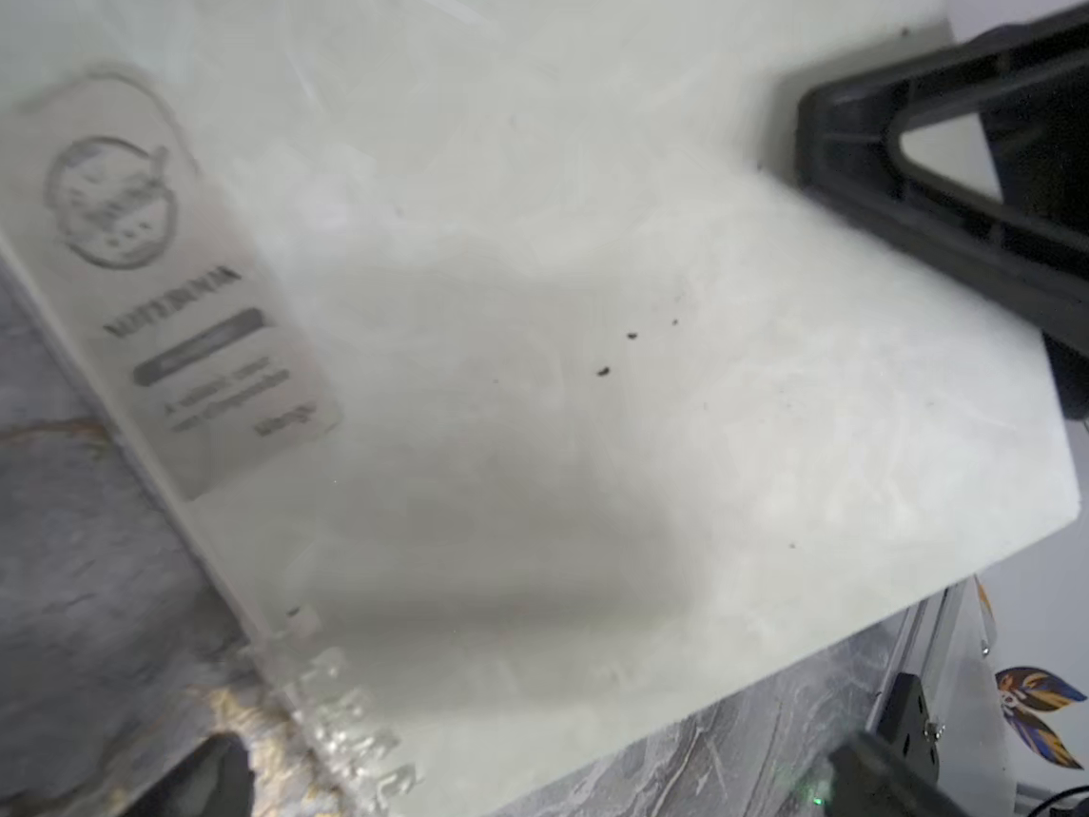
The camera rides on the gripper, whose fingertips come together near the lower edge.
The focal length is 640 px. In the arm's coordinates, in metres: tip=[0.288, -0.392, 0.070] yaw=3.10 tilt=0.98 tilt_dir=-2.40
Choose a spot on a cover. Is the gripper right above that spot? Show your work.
Cover: at (537, 314)
Going straight down, the gripper lands at: (353, 700)
Error right in the image: about 0.002 m
Error up in the image: about 0.067 m
Image right, in the arm's axes = (cos(yaw), sin(yaw)) = (cos(3.10), sin(3.10)) = (-0.999, 0.042)
Image up, in the arm's axes = (-sin(yaw), cos(yaw)) = (-0.042, -0.999)
Move = error right * image right + error up * image up = 0.002 * (-0.999, 0.042) + 0.067 * (-0.042, -0.999) = (-0.005, -0.067) m
Goal = tip + move = (0.288, -0.392) + (-0.005, -0.067) = (0.283, -0.459) m
Distance to move = sqrt((-0.005)^2 + (-0.067)^2) = 0.067 m
Lined up (within 0.02 m)? 0.067 >= 0.02, so no
